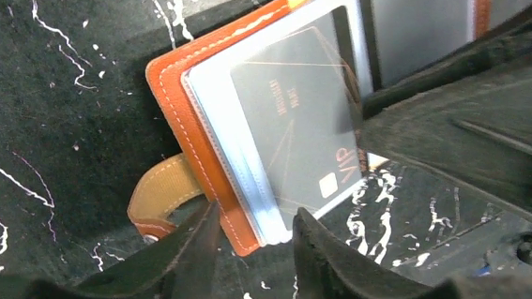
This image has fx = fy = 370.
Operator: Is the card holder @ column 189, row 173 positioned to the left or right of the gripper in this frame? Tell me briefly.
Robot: Left, no doubt.
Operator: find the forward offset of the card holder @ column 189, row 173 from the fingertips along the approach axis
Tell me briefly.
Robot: 1.3 cm more.
